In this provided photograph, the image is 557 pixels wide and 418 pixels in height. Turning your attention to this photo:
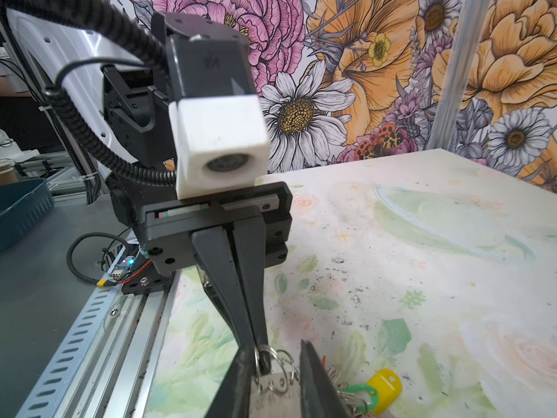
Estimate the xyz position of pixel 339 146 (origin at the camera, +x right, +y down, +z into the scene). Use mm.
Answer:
(184, -173, 722)

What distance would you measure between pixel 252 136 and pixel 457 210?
49.7cm

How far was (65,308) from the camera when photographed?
325mm

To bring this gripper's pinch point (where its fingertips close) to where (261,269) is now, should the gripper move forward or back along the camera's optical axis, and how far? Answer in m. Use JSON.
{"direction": "forward", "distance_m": 0.046}

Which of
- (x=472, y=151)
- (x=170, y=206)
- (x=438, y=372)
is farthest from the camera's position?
(x=472, y=151)

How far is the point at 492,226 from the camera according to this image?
399 millimetres

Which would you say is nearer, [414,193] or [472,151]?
[414,193]

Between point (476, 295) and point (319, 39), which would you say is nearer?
point (476, 295)

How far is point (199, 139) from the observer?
0.262 feet

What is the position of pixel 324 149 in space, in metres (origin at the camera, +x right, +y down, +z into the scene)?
(0.137, -0.164, 0.716)

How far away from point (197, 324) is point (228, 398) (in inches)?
10.15

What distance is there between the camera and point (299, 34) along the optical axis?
0.58 m

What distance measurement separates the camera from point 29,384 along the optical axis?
0.24 meters

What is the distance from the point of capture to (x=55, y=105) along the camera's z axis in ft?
0.37

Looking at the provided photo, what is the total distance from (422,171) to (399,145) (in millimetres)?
192

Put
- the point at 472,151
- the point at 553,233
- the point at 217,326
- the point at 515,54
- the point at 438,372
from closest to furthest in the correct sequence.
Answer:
the point at 438,372 → the point at 217,326 → the point at 553,233 → the point at 515,54 → the point at 472,151

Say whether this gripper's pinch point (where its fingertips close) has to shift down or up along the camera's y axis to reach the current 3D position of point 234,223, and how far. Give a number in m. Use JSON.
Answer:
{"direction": "up", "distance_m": 0.046}

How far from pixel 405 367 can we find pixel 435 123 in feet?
2.41

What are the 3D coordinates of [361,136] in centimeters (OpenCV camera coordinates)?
(24.7, -20.2, 71.8)

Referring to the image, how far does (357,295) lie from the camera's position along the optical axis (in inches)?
11.88

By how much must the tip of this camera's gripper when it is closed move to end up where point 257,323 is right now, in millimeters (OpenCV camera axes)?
(-9, 4, 34)

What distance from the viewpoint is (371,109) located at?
69.0 centimetres

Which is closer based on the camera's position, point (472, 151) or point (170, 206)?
point (170, 206)

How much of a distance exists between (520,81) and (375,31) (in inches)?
13.24

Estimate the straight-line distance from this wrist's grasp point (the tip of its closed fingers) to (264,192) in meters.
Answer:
0.10

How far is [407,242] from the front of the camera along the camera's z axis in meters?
0.38

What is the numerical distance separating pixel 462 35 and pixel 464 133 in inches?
9.11
